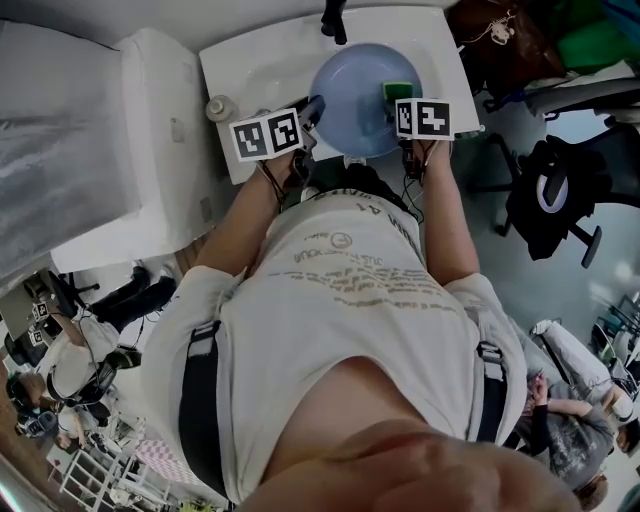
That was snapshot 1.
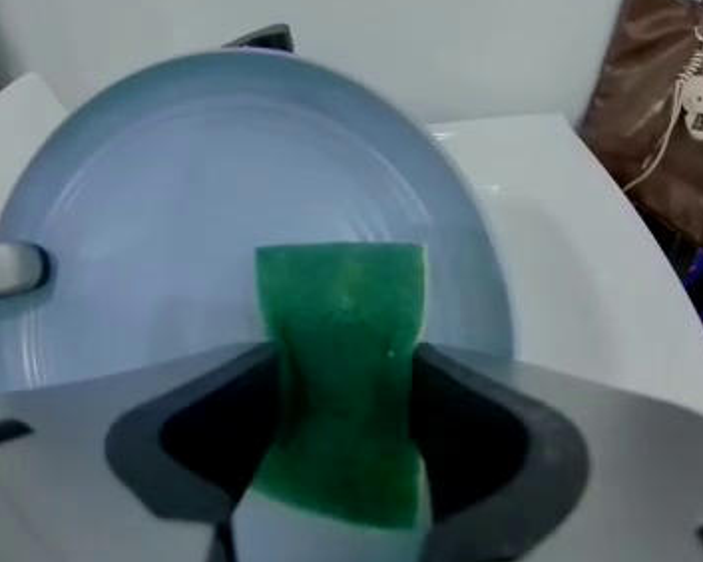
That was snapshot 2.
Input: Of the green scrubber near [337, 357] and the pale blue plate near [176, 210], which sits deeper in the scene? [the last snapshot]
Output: pale blue plate
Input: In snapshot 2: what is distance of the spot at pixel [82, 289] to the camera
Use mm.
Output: 126
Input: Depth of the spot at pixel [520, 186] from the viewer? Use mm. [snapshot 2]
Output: 303
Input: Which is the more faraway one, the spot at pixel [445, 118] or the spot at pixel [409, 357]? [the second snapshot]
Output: spot at pixel [445, 118]
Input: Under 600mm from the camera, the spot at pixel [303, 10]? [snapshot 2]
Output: Yep.
